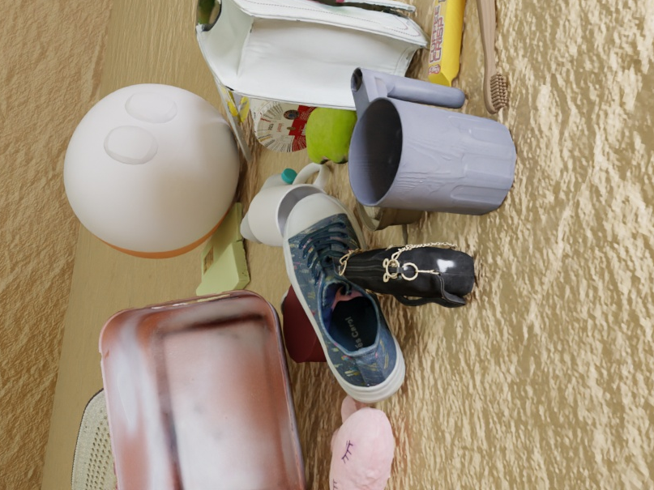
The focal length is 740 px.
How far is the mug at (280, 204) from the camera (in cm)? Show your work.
Edges: (316, 163), (251, 241)
True size ≈ 11.9 cm
Size in the image = √((316 − 251)² + (241 − 163)²) = 102 px
Depth = focal length × true size / size in the image = 740 × 11.9 / 102 = 86.3 cm
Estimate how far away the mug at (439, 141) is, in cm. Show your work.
Edges: (349, 146), (515, 145)
True size ≈ 13.1 cm
Size in the image = √((515 − 349)² + (146 − 145)²) = 166 px
Depth = focal length × true size / size in the image = 740 × 13.1 / 166 = 58.4 cm
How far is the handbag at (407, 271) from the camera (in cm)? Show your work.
Edges: (338, 270), (475, 276)
True size ≈ 11.5 cm
Size in the image = √((475 − 338)² + (276 − 270)²) = 137 px
Depth = focal length × true size / size in the image = 740 × 11.5 / 137 = 62.1 cm
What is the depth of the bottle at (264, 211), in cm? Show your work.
Edges: (288, 168), (269, 245)
True size ≈ 10.3 cm
Size in the image = √((288 − 269)² + (245 − 168)²) = 79 px
Depth = focal length × true size / size in the image = 740 × 10.3 / 79 = 96.5 cm
